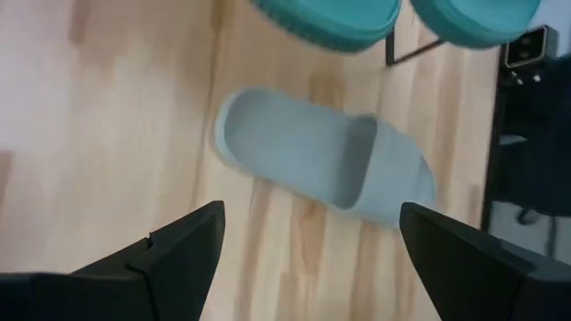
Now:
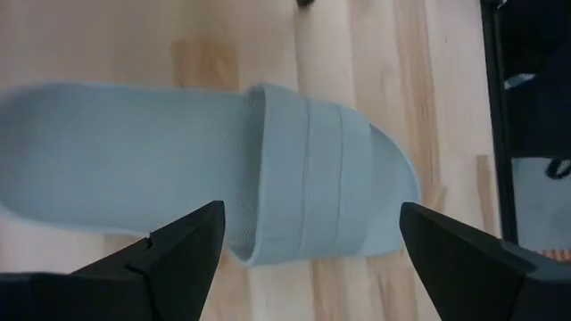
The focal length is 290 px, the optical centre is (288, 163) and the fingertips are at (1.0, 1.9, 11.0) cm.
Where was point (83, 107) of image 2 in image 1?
[268, 106]
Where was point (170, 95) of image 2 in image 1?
[309, 108]
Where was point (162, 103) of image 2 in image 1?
[305, 112]
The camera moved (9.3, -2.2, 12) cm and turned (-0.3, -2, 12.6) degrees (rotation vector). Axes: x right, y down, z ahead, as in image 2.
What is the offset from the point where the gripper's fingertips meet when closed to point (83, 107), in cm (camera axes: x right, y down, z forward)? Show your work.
Same point in image 1: (268, 106)
Lens distortion: small
Corrected for the turn = (268, 106) rotated by (0.3, 2, -12.6) degrees = (266, 109)
Disparity in x = 266 - 83 = 183 px
Pixels from centre = 266 - 288 = -22 px
Depth = (focal length * move right - pixels from centre * move ahead) / disparity = (290 * 9.3 - (-22) * 12) / 183 = (2697 - (-264)) / 183 = 2961 / 183 = 16.2 cm
Right of the camera ≈ -11.6 cm
Down from the camera ≈ -3.2 cm
From the fingertips = (right, down, depth) - fingertips = (-11.6, -3.2, 16.2) - (1.0, 1.9, 11.0) = (-12.6, -5.1, 5.2) cm
Between the fingers? no
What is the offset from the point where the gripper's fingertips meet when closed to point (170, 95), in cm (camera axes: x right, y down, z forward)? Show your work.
Same point in image 1: (309, 108)
Lens distortion: small
Corrected for the turn = (309, 108) rotated by (0.3, 2, -12.6) degrees = (306, 102)
Disparity in x = 306 - 170 = 136 px
Pixels from centre = 306 - 288 = 18 px
Depth = (focal length * move right - pixels from centre * move ahead) / disparity = (290 * 9.3 - 18 * 12) / 136 = (2697 - 216) / 136 = 2481 / 136 = 18.2 cm
Right of the camera = (x - centre x) * depth / focal length = (170 - 288) * 18.2 / 290 = -7.4 cm
Down from the camera = (y - centre y) * depth / focal length = (95 - 163) * 18.2 / 290 = -4.3 cm
From the fingertips = (right, down, depth) - fingertips = (-7.4, -4.3, 18.2) - (1.0, 1.9, 11.0) = (-8.4, -6.2, 7.2) cm
Between the fingers? no
